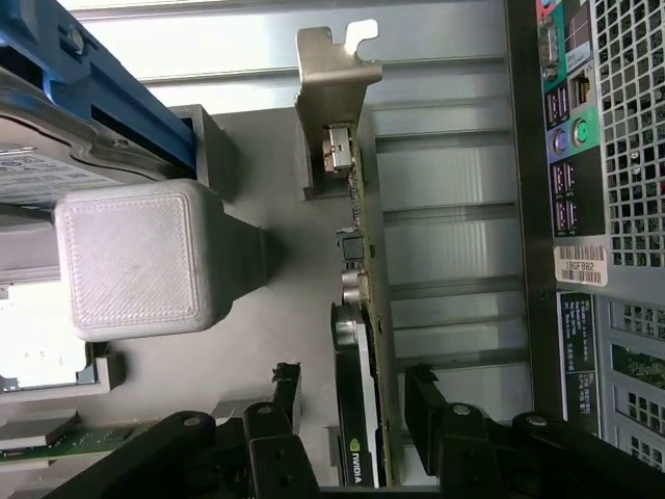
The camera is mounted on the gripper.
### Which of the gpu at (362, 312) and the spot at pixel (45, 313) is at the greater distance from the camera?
spot at pixel (45, 313)

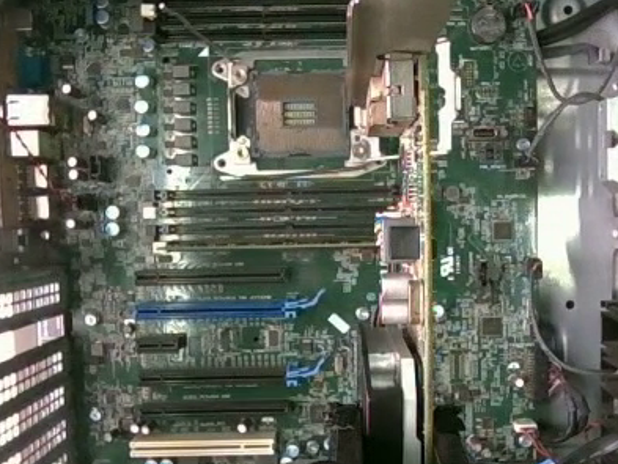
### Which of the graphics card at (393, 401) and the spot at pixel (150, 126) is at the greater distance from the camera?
spot at pixel (150, 126)

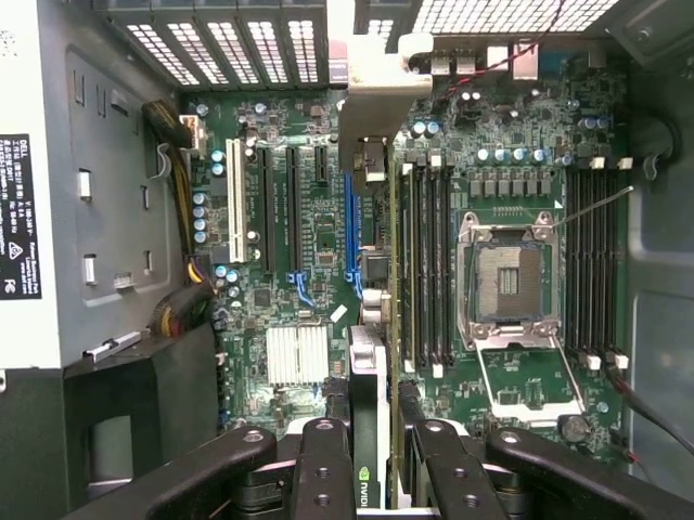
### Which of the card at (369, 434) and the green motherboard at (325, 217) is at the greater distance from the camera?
green motherboard

